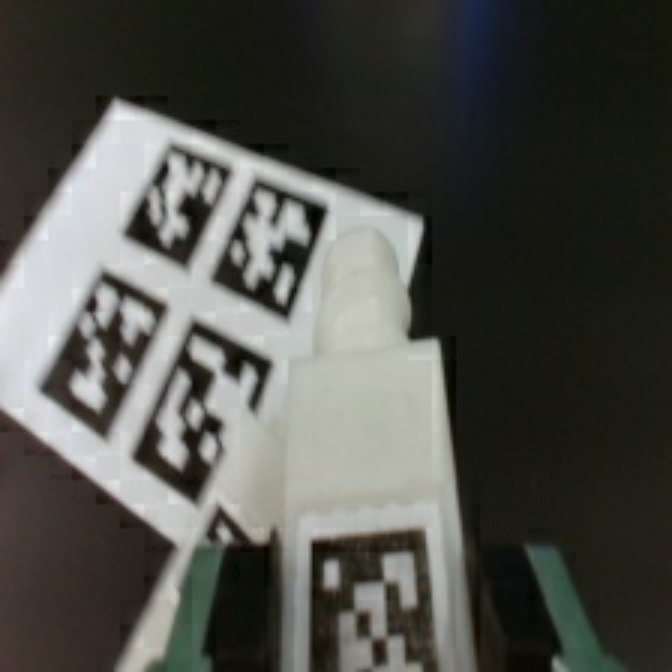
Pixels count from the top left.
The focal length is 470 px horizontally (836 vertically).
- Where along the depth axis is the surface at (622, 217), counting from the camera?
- ~22.0cm
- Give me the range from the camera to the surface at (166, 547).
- ~18.3cm
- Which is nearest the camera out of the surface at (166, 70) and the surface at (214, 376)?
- The surface at (214, 376)
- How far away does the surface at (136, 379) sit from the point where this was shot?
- ~21.5cm
